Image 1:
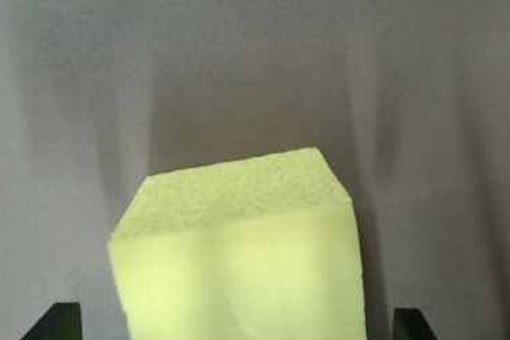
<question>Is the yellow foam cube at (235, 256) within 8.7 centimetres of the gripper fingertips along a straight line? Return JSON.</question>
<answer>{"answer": true}</answer>
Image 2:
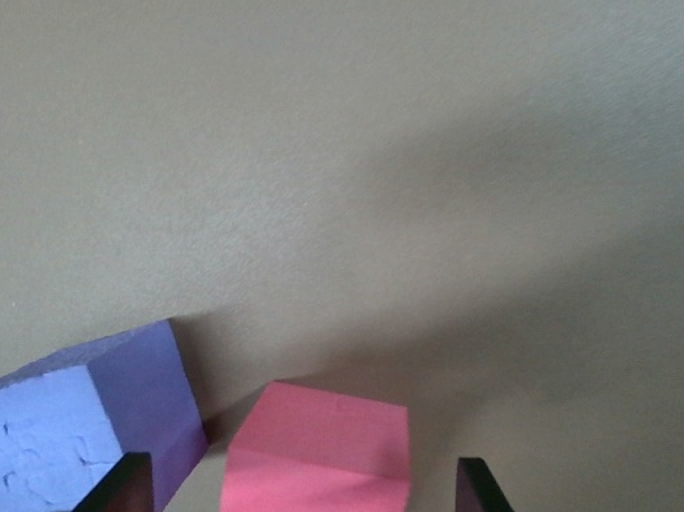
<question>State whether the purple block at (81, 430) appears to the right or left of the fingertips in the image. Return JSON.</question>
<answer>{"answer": "left"}</answer>
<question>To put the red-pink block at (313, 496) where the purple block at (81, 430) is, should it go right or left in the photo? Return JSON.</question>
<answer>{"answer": "left"}</answer>
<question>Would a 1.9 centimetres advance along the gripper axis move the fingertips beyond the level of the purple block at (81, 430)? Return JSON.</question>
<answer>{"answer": true}</answer>
